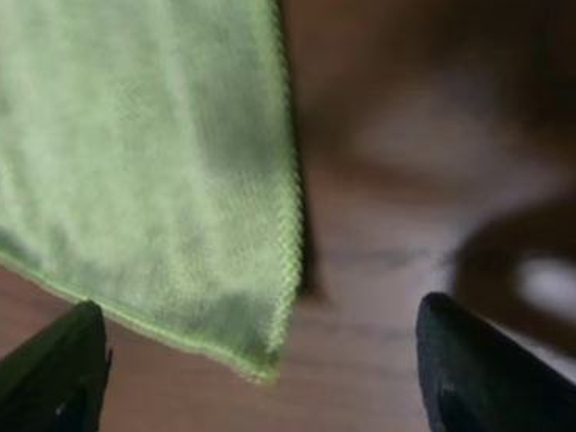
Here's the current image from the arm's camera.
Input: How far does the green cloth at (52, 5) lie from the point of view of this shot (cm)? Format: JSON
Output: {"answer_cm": 15.8}
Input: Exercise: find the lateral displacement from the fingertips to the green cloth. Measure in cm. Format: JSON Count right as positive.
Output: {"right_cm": -6.3}
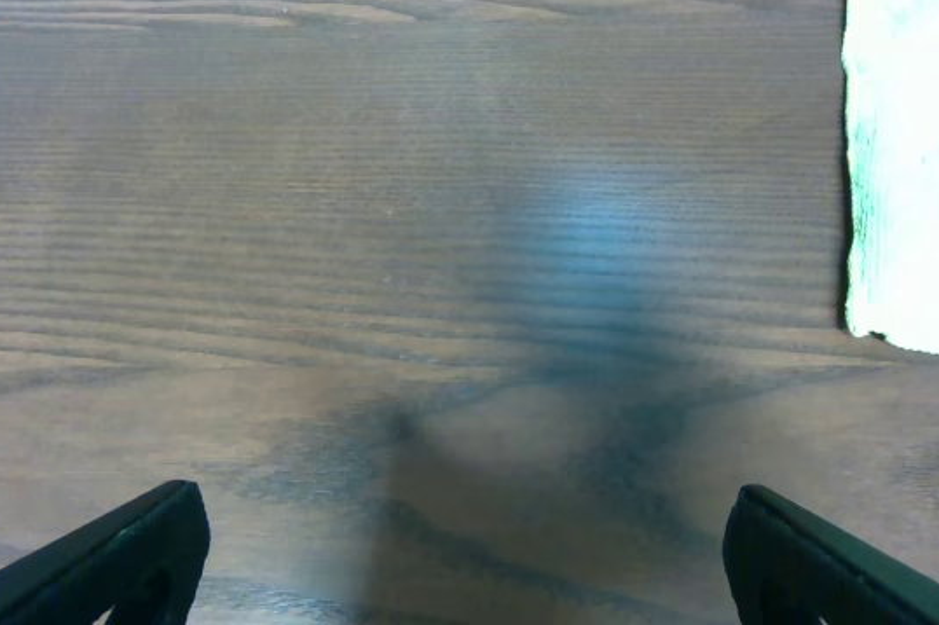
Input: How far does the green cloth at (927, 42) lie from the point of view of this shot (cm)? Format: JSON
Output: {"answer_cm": 25.3}
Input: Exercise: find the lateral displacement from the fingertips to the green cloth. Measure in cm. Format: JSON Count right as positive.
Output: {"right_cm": 21.1}
